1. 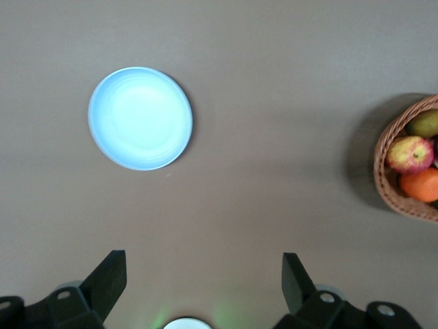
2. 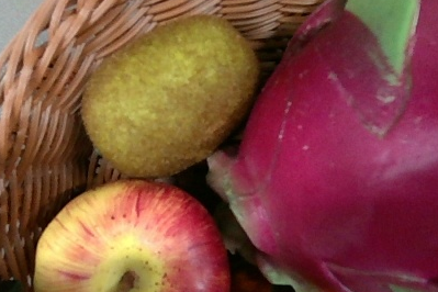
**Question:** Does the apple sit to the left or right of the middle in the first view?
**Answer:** right

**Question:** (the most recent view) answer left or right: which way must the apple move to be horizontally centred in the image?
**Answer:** right

